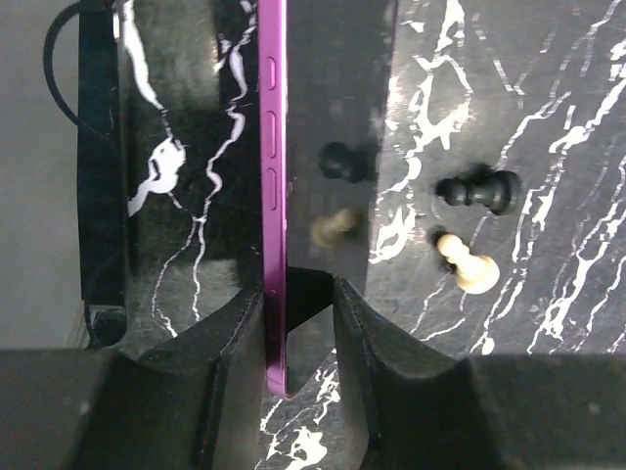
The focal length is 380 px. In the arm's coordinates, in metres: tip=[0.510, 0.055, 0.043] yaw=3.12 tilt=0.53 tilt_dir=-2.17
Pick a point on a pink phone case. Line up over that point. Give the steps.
Pink phone case: pixel (275, 318)
Where the gripper would land: (301, 284)
Gap right in the picture ≈ -0.016 m
Gap up in the picture ≈ 0.008 m (as if seen from straight overhead; perspective puts the point's pixel below the landing spot)
Picture right, in the arm's axes = (cos(yaw), sin(yaw)) = (cos(3.12), sin(3.12)) = (-1.000, 0.022)
Picture up, in the arm's axes = (-sin(yaw), cos(yaw)) = (-0.022, -1.000)
Move = gap right * picture right + gap up * picture up = -0.016 * (-1.000, 0.022) + 0.008 * (-0.022, -1.000) = (0.016, -0.008) m
New position = tip + move = (0.510, 0.055) + (0.016, -0.008) = (0.526, 0.047) m
Distance to move = sqrt(0.016^2 + (-0.008)^2) = 0.018 m
Lined up before the move (within 0.02 m)? 0.018 < 0.02, so yes
